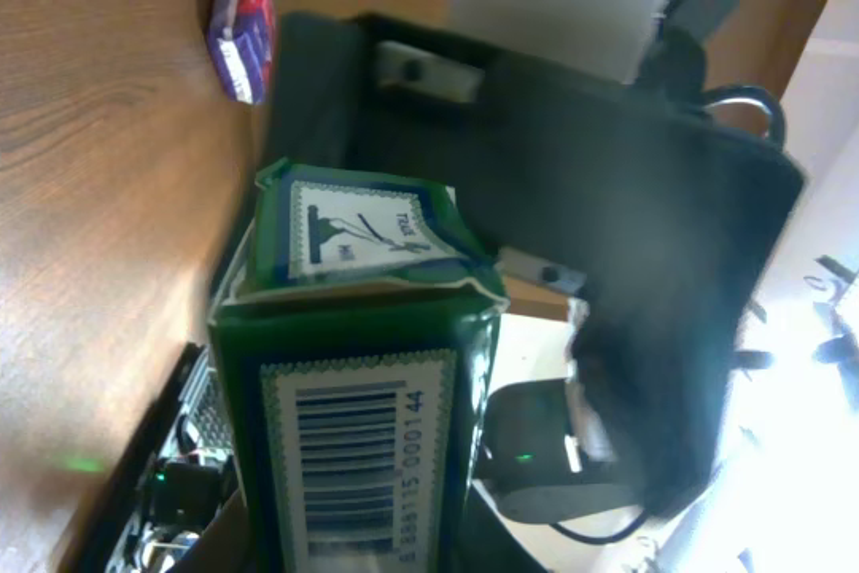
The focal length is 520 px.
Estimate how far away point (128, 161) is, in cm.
43.8
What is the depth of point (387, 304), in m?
0.044
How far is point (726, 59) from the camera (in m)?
0.729
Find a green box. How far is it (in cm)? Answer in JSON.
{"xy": [360, 304], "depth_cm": 4.4}
